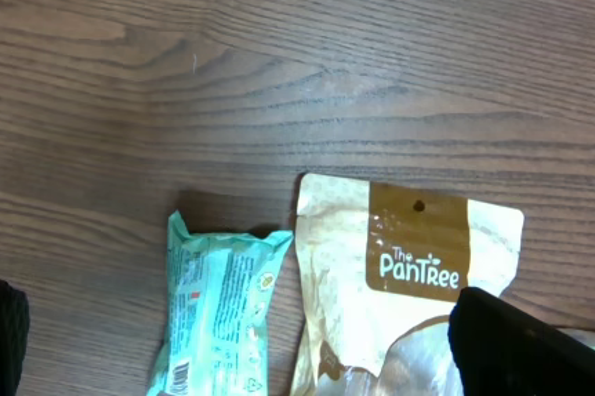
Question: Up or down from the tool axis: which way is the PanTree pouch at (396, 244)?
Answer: Down

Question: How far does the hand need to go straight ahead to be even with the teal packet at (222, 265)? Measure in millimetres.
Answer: 138 mm

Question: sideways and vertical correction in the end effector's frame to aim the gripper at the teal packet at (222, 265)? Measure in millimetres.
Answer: Left 7 mm and down 108 mm

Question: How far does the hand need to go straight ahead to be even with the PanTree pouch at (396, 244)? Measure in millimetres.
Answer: 150 mm

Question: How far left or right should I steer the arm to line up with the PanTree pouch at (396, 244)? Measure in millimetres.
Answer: Right 100 mm

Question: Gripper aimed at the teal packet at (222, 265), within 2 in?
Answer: No

